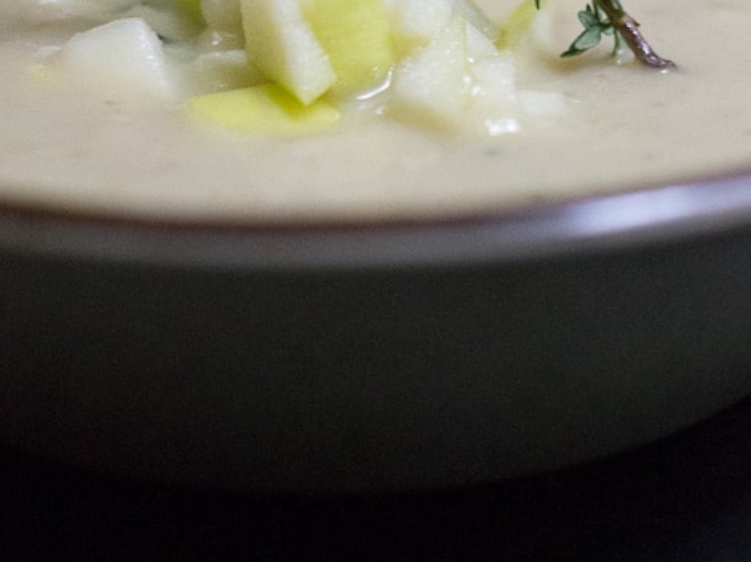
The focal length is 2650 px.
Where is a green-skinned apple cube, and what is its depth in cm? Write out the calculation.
Position in the image: (264, 110)
Endpoints: (187, 102), (337, 118)
Size in the image = √((337 - 187)² + (118 - 102)²) = 151 px
True size ≈ 1.2 cm
Depth = focal length × true size / size in the image = 2650 × 1.2 / 151 = 21.1 cm
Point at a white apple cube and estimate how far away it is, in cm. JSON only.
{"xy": [282, 32], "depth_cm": 21.2}
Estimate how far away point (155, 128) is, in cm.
21.3
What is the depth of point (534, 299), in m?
0.17
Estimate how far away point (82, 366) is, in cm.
18.1
